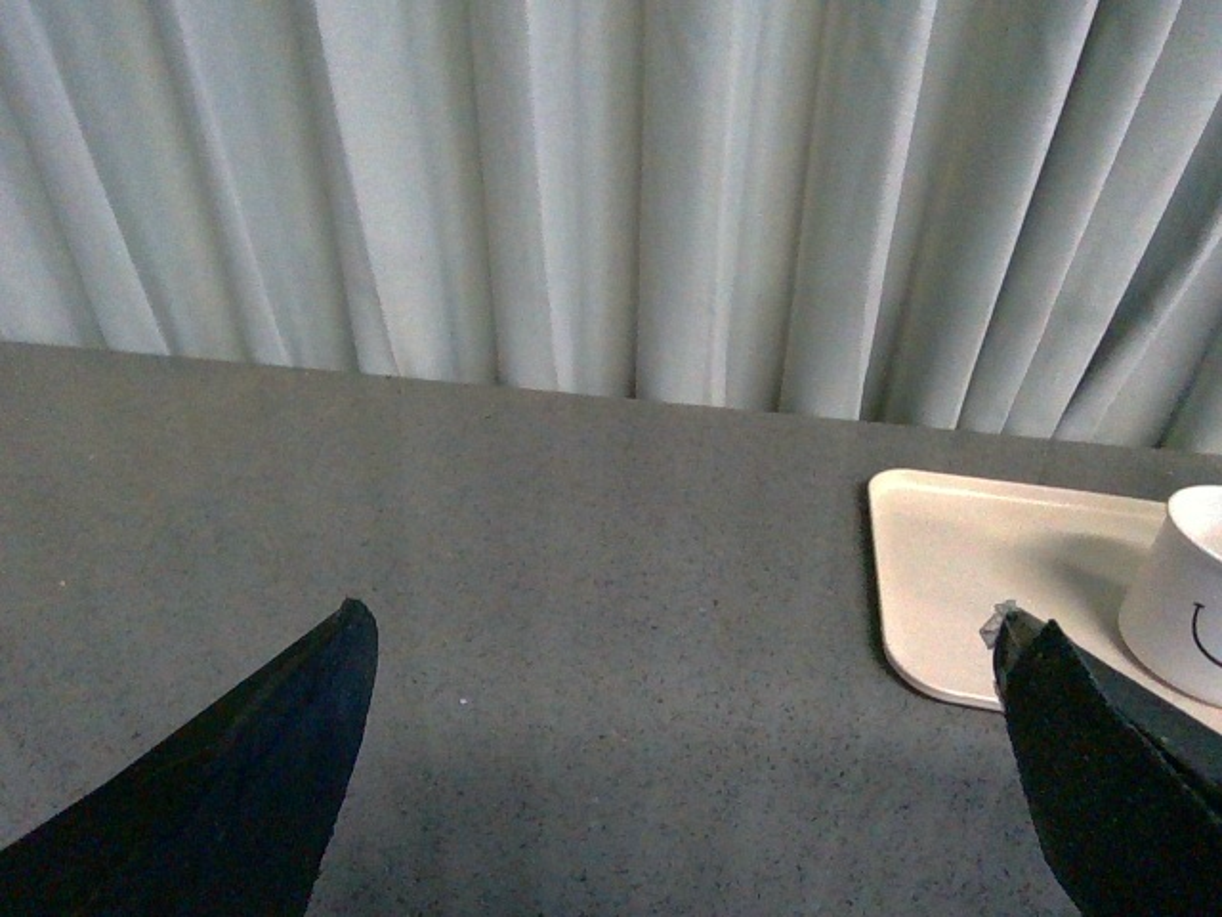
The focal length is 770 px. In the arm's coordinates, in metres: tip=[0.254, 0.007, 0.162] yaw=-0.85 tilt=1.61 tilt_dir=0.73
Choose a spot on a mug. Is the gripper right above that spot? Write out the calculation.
Mug: pixel (1184, 595)
Spot straight below the gripper: below the picture
Error right in the picture ≈ 0.284 m
Error up in the picture ≈ 0.227 m
Picture right, in the arm's axes = (cos(yaw), sin(yaw)) = (cos(-0.85), sin(-0.85)) = (0.660, -0.751)
Picture up, in the arm's axes = (-sin(yaw), cos(yaw)) = (0.751, 0.660)
Move = error right · picture right + error up · picture up = 0.284 · (0.660, -0.751) + 0.227 · (0.751, 0.660) = (0.358, -0.063) m
New position = tip + move = (0.254, 0.007) + (0.358, -0.063) = (0.612, -0.056) m
Distance to move = √(0.358² + (-0.063)²) = 0.364 m
Lined up (within 0.02 m)? 0.364 ≥ 0.02, so no
